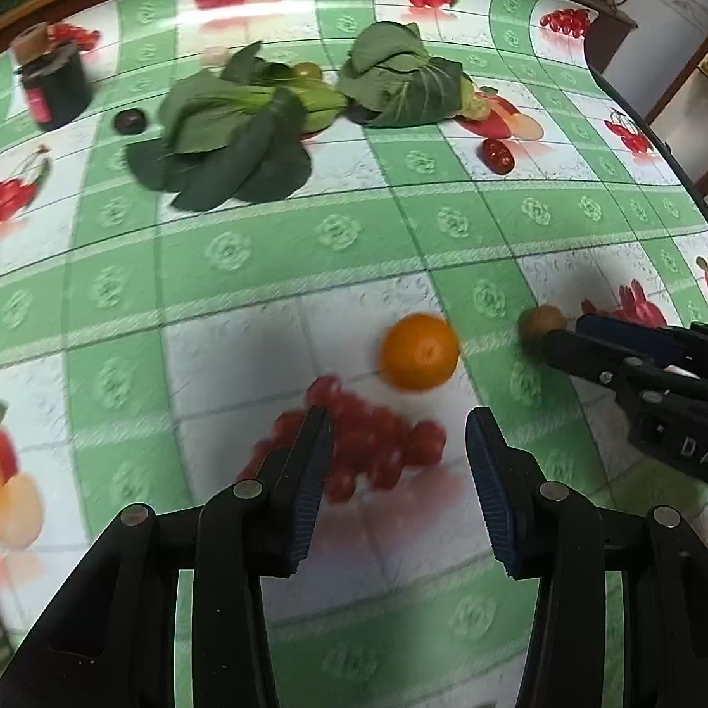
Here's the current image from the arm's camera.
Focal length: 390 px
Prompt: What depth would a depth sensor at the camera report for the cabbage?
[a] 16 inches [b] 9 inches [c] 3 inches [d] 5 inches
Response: [b] 9 inches

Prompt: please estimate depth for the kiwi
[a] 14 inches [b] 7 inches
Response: [b] 7 inches

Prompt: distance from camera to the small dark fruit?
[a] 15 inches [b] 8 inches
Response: [b] 8 inches

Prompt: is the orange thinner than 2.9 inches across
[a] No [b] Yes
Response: [b] Yes

